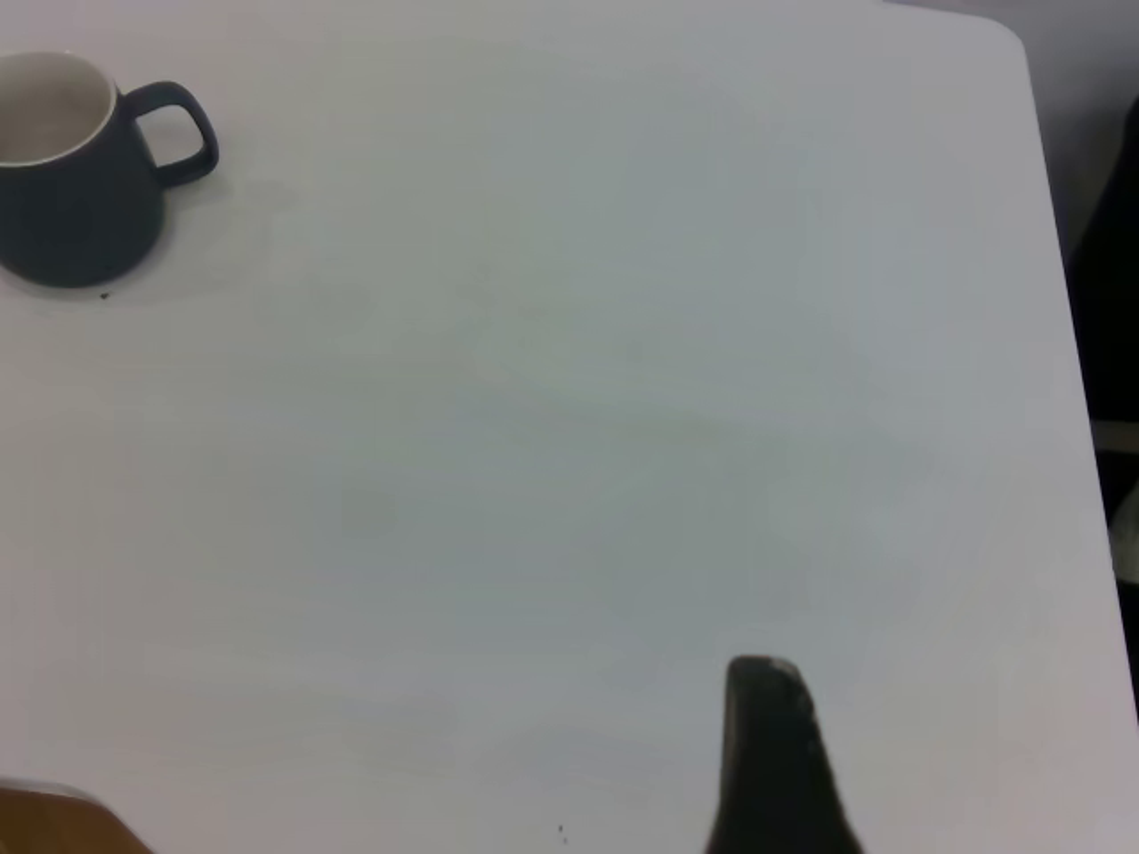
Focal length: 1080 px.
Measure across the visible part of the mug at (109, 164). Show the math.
Physical size ≈ 10.3 cm
Opposite edges: (109, 77), (109, 281)
Apparent size = 281 - 77 = 204 px
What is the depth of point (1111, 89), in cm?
81.1
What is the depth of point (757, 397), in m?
0.56
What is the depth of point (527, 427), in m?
0.54
